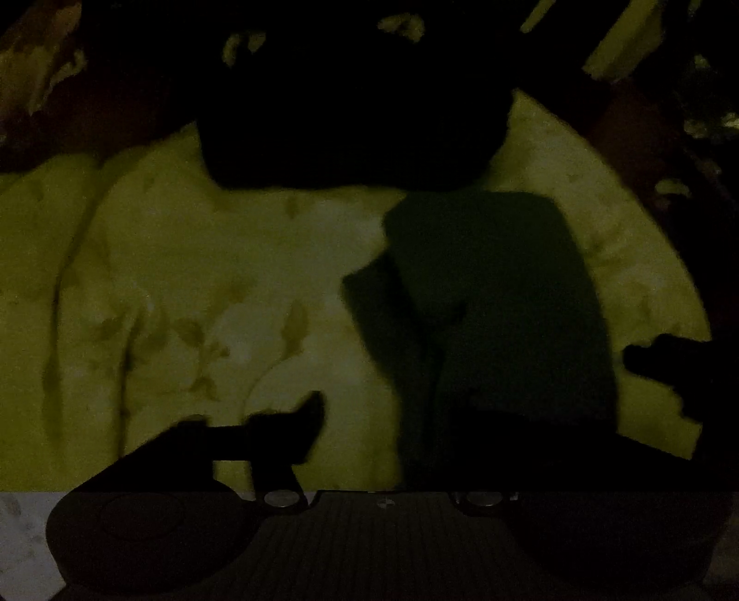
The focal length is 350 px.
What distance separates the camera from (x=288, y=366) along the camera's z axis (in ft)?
0.66

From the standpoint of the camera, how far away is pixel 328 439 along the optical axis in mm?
184

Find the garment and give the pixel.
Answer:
(499, 300)

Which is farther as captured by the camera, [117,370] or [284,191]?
[284,191]

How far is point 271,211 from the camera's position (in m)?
0.26

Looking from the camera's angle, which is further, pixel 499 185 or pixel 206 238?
pixel 499 185

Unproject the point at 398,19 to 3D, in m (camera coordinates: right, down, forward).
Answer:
(0.017, -0.291, 0.249)

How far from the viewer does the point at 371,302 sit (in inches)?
9.02

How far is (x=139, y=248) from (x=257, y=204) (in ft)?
0.35

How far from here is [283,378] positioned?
0.642 feet

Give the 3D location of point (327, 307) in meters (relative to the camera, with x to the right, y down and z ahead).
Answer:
(-0.036, -0.003, 0.224)

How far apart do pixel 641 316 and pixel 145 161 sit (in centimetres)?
53.1

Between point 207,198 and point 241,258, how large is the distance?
0.08 m

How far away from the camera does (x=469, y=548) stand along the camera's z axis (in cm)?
4.6

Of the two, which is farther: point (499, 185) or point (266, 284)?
point (499, 185)

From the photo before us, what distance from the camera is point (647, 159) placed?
810 millimetres

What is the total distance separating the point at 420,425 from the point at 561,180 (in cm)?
32.1

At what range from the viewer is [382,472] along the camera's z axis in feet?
0.60
